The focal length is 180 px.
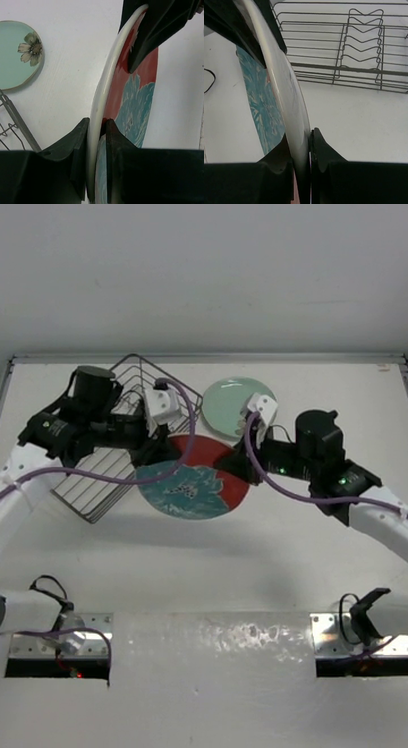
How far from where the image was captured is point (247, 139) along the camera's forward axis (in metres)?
0.403

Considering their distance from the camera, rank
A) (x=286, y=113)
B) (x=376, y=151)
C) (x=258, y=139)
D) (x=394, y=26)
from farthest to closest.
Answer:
(x=394, y=26) → (x=258, y=139) → (x=376, y=151) → (x=286, y=113)

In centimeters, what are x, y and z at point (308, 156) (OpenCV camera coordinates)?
(0.2, 3.0, 9.7)

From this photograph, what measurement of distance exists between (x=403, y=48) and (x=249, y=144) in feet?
1.475

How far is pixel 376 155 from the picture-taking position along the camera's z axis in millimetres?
352

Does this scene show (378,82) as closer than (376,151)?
No

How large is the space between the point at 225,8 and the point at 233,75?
40.6cm

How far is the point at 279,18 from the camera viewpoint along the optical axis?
1.893ft

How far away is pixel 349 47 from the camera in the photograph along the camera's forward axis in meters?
0.483

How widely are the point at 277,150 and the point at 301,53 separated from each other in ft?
1.407

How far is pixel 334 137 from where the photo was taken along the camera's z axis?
379 mm

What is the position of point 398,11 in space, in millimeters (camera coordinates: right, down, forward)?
(273, -267, 524)

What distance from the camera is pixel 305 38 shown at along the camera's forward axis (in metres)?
0.517

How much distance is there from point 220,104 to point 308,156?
0.428 meters

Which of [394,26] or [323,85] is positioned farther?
[394,26]

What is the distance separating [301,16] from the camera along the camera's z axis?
57.0cm

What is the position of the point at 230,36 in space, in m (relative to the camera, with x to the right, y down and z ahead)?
(-0.068, -0.058, 0.157)

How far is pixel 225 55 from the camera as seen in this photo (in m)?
0.541

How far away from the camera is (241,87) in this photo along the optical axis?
47.5 cm

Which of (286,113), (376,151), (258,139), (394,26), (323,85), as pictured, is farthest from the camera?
(394,26)

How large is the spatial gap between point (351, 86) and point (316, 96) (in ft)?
0.284

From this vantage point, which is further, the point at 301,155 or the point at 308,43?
the point at 308,43
